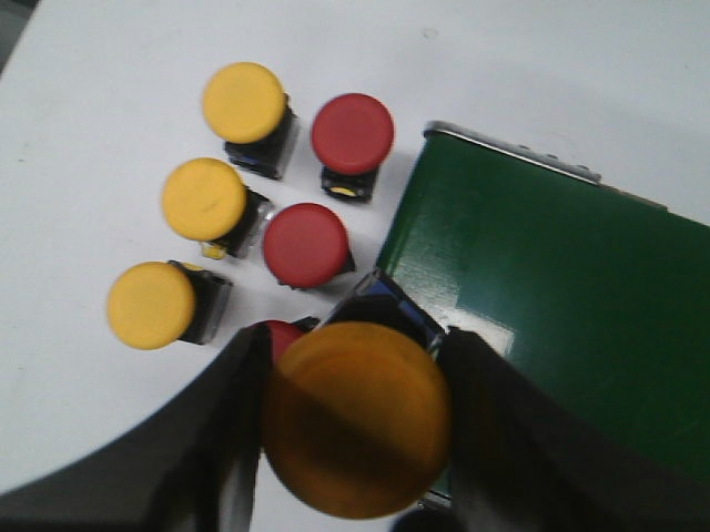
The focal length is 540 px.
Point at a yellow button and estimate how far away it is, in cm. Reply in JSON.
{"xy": [355, 416], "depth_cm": 10.5}
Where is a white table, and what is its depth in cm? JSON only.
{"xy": [111, 111], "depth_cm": 32.8}
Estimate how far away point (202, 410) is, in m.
0.083
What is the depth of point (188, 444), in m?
0.072
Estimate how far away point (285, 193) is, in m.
0.319
